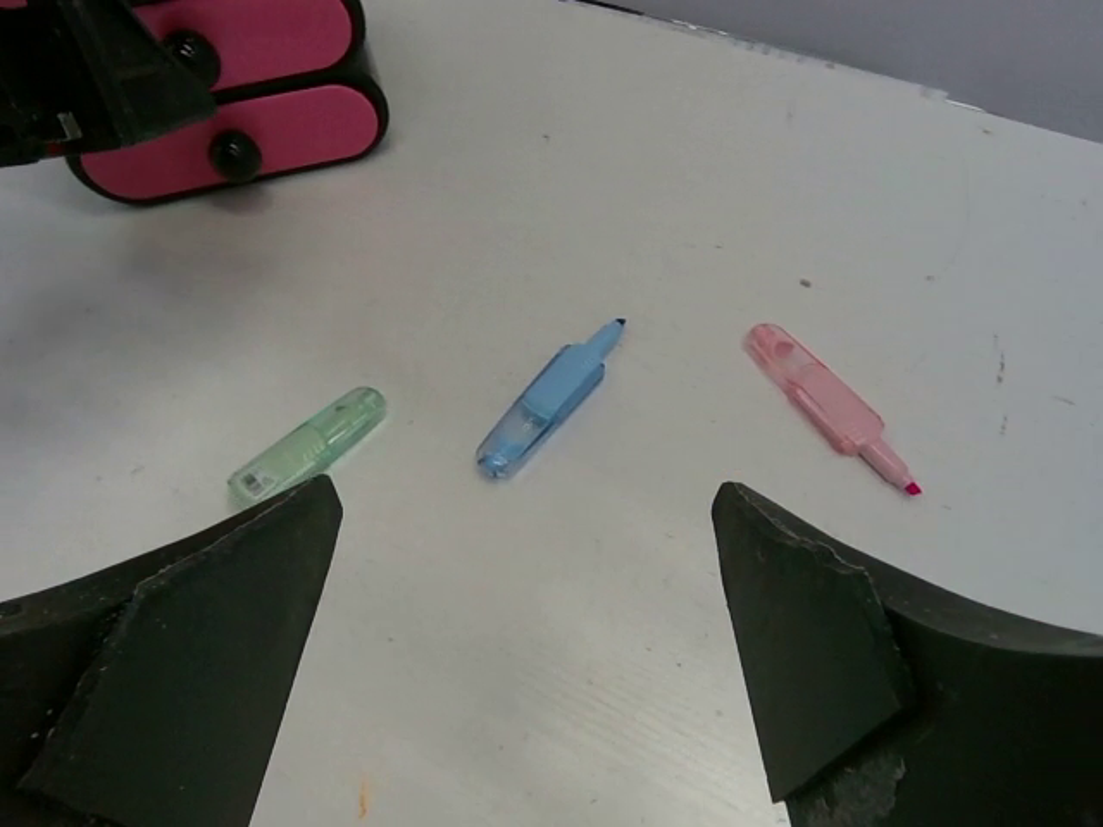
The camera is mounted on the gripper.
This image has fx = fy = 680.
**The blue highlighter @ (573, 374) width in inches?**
1.0 inches.

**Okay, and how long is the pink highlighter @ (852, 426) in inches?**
4.6 inches.

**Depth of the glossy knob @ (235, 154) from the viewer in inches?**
16.0 inches.

